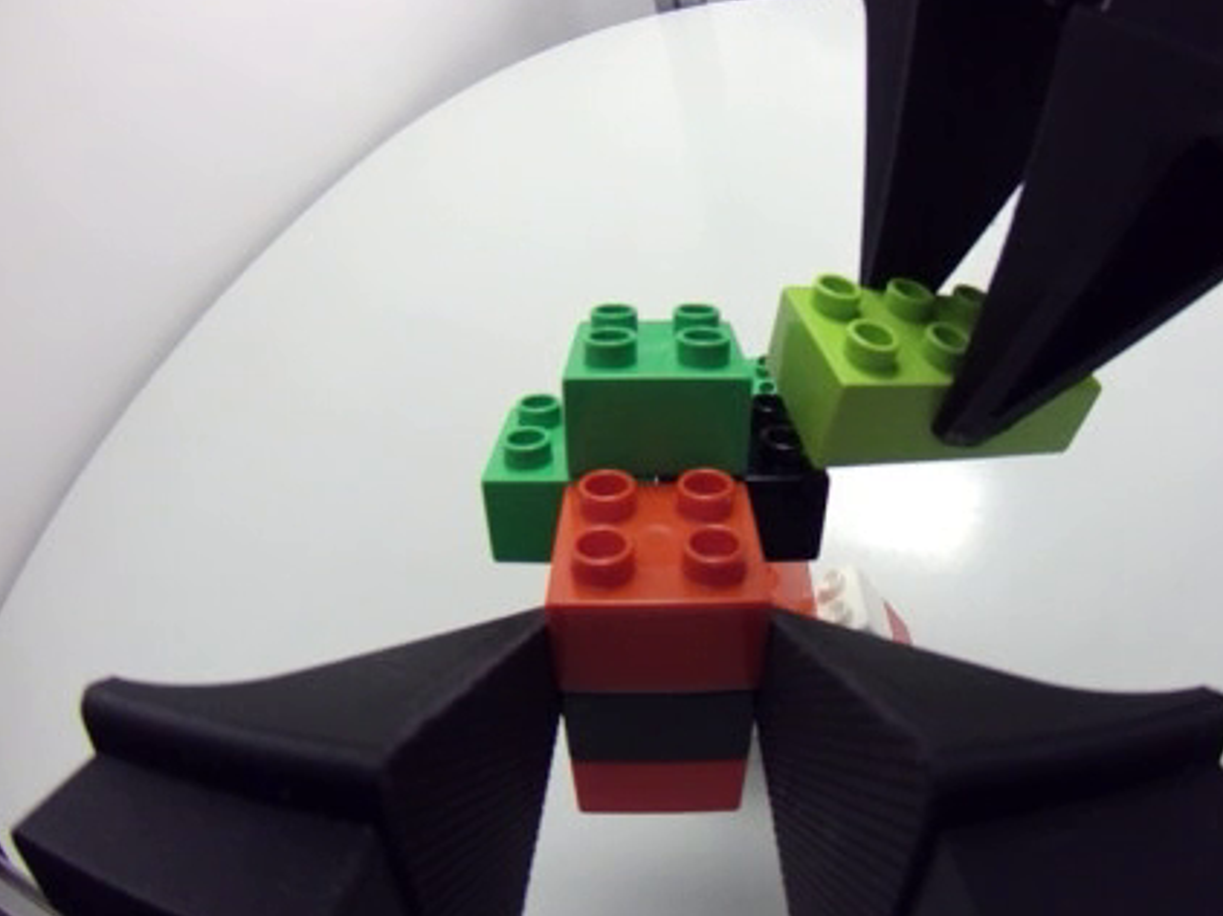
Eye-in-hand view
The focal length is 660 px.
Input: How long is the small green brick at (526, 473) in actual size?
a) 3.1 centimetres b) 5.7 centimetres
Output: a)
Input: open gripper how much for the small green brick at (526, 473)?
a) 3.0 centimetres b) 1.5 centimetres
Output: b)
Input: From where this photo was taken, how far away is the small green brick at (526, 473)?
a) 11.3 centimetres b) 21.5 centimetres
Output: a)
